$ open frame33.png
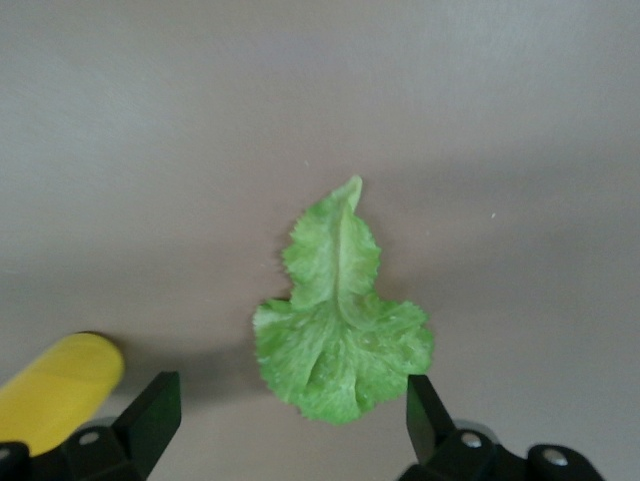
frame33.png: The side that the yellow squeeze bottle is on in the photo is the left.
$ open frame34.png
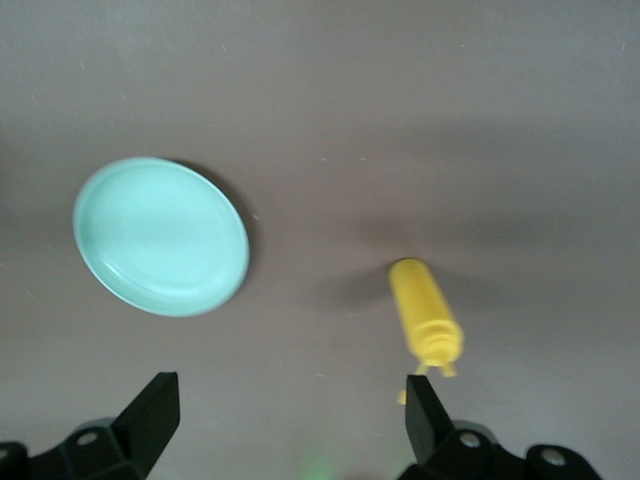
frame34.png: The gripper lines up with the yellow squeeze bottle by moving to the right.
